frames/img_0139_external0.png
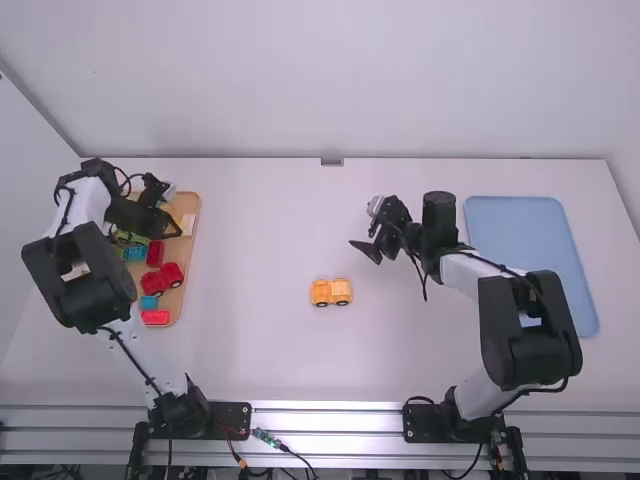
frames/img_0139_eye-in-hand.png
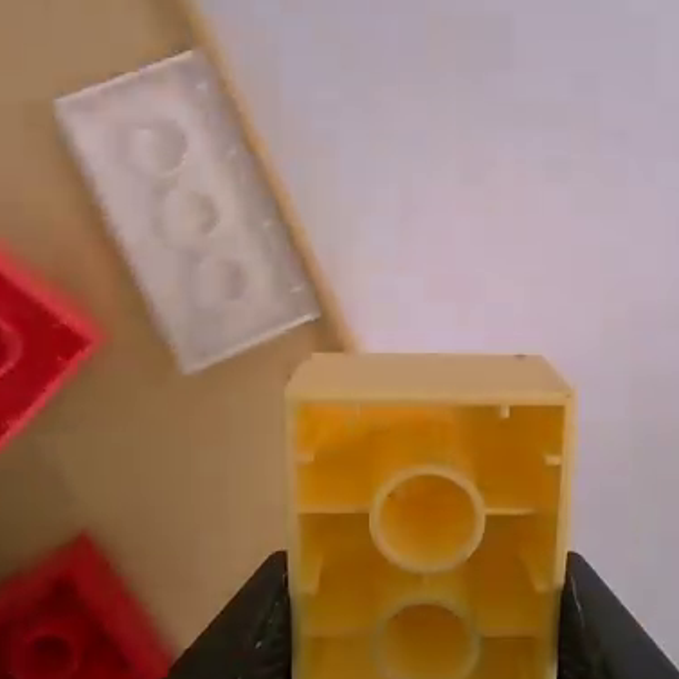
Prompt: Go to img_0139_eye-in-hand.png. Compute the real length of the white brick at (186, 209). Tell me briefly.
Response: Roughly 0.064 m.

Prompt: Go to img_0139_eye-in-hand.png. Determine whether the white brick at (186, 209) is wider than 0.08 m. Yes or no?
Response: no

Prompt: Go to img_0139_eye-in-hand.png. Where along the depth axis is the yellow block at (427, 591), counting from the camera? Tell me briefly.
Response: 0.082 m from the camera.

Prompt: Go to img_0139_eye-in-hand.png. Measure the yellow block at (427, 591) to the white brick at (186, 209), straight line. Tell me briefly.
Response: Just about 0.107 m.

